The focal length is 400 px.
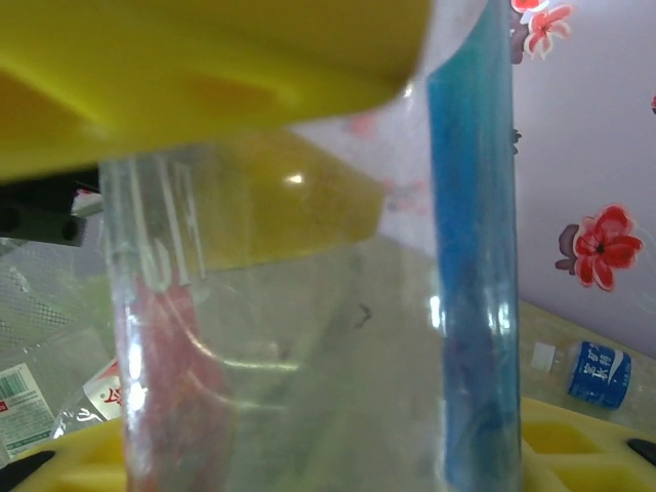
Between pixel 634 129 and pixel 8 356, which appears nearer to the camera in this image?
pixel 8 356

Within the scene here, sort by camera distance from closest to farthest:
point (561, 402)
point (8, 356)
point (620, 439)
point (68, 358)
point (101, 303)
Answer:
point (620, 439)
point (8, 356)
point (68, 358)
point (101, 303)
point (561, 402)

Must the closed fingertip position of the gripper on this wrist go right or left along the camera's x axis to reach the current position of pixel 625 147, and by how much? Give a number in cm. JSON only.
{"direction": "right", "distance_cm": 32.3}

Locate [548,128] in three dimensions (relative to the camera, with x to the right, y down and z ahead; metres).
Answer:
(0.266, -0.144, 0.482)

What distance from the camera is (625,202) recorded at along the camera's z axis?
1.497ft

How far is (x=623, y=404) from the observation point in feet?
1.435

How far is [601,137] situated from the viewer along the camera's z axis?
447 mm

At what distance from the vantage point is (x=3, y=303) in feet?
0.857

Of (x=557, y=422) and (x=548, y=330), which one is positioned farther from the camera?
(x=548, y=330)

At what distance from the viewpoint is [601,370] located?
0.410 meters

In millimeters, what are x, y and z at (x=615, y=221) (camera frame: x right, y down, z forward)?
(340, -30, 471)

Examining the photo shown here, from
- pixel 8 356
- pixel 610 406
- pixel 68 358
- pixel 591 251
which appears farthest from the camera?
pixel 591 251

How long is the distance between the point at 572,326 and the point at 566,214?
15.5cm

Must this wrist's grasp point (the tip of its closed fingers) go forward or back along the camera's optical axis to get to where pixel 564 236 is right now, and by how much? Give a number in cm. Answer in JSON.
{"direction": "forward", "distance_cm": 43.0}

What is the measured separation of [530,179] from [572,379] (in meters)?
0.252

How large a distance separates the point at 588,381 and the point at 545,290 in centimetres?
18.4

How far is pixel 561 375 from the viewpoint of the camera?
440mm

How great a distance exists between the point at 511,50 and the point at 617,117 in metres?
0.142

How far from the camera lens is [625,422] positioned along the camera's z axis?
41.9 centimetres

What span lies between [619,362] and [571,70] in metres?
0.320

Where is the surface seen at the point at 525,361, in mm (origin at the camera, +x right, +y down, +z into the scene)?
(244, 144, 497)

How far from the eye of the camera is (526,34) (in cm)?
45.7

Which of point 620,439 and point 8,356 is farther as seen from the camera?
point 8,356

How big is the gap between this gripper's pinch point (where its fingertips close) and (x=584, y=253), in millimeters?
534

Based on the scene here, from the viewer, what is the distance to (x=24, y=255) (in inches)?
10.92

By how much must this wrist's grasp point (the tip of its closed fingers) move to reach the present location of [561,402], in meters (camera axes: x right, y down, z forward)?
(0.259, 0.140, 0.354)
